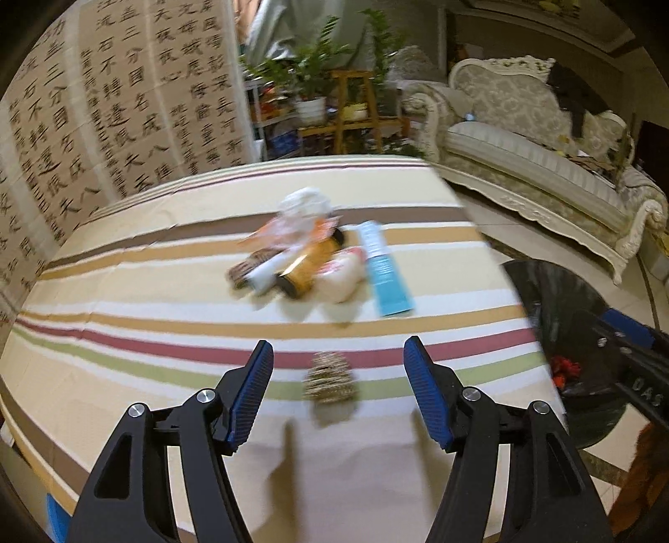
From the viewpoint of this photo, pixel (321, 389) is 0.12m away.
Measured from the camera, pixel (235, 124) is 0.84m away.
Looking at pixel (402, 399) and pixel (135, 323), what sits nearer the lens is pixel (402, 399).
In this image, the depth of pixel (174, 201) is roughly 0.32m.
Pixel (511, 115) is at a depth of 1.24m.
